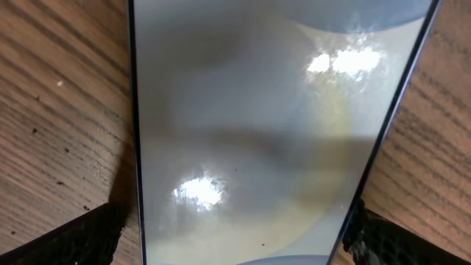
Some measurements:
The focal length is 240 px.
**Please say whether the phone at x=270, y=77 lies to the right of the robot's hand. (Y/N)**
Y

